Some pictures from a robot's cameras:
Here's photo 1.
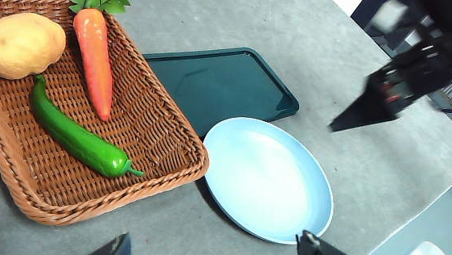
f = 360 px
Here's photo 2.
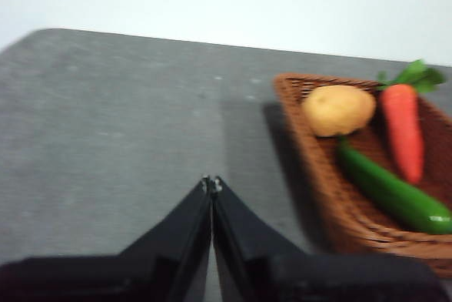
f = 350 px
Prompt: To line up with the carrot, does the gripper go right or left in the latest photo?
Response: Right.

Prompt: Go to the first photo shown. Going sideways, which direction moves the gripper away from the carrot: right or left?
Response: Right.

